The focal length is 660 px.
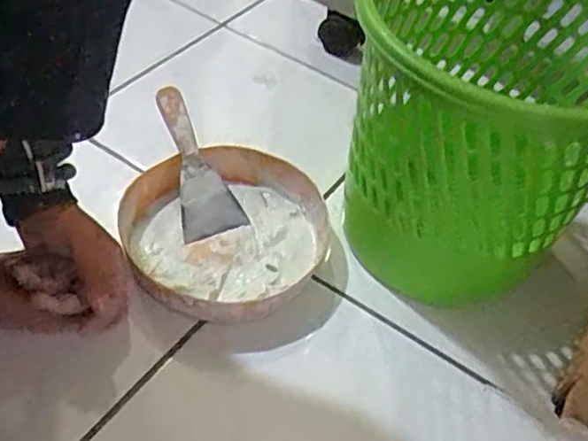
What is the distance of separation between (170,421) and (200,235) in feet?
0.65

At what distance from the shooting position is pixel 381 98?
1.724 ft

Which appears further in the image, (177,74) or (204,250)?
(177,74)

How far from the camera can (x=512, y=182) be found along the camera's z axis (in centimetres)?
50.3

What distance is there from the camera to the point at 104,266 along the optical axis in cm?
55.6

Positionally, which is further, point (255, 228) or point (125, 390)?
point (255, 228)

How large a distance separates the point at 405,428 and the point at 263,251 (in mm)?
211

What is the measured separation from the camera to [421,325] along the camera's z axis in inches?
24.20

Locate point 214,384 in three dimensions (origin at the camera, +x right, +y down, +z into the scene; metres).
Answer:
(-0.066, 0.138, 0.553)

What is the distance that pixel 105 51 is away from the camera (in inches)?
15.93

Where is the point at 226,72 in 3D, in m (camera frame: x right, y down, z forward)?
(-0.089, -0.195, 0.869)

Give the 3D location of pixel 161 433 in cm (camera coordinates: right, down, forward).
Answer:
(-10.5, 16.9, 52.3)

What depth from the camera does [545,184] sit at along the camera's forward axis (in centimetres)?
50.2

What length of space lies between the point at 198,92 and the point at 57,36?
1.540 ft

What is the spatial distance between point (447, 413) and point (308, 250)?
19.6 centimetres

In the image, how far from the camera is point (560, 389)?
1.927 feet

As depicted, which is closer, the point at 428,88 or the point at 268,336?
the point at 428,88

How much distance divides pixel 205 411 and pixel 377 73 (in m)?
0.31

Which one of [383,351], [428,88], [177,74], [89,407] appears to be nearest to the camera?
[428,88]

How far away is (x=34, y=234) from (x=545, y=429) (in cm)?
46.2

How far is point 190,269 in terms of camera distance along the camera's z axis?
630 millimetres

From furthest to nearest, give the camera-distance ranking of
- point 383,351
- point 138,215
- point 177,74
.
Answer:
point 177,74 > point 138,215 > point 383,351

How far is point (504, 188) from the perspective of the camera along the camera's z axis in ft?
1.67
